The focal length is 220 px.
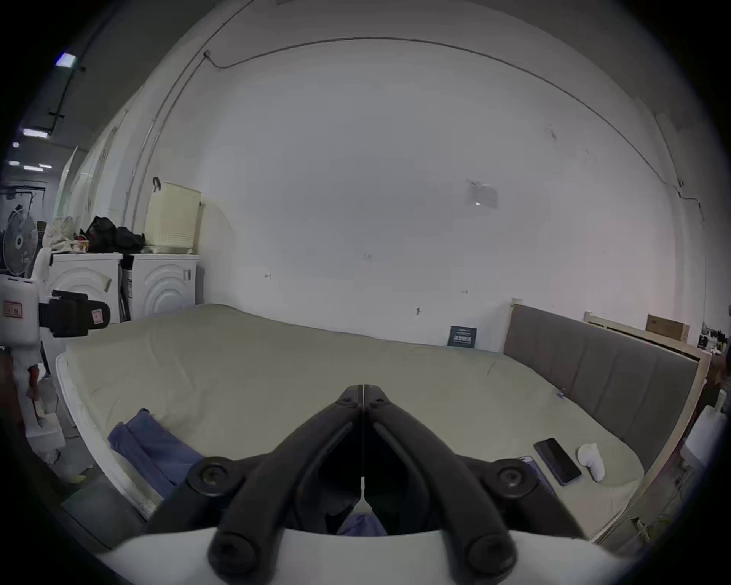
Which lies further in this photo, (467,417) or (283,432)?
(467,417)

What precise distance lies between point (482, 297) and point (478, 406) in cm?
82.2

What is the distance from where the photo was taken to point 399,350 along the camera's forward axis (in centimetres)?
106.1

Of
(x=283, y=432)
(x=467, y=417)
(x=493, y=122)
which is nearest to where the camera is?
(x=283, y=432)

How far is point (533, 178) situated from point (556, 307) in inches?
37.45

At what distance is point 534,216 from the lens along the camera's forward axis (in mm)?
1136

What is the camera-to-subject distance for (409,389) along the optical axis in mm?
672

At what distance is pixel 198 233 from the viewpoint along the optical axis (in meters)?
1.362

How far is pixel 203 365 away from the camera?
0.560m

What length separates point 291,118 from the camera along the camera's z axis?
3.955 ft

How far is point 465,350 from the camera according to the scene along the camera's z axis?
113.8cm

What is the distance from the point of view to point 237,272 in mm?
1356

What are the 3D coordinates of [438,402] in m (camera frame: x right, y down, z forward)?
(0.228, 0.343, 0.598)

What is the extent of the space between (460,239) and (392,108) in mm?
1044

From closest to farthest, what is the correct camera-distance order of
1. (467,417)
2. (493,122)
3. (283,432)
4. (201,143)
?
(283,432)
(467,417)
(493,122)
(201,143)

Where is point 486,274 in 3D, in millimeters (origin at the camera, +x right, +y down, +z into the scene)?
(747, -115, 1210)

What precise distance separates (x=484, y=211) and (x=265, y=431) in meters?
1.497

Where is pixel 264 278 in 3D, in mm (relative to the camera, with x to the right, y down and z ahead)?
(-676, -97, 1336)

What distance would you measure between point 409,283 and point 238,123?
6.272 feet

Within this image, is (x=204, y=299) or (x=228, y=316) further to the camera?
(x=204, y=299)

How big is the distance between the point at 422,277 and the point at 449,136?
996mm

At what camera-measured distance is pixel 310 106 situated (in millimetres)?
1185
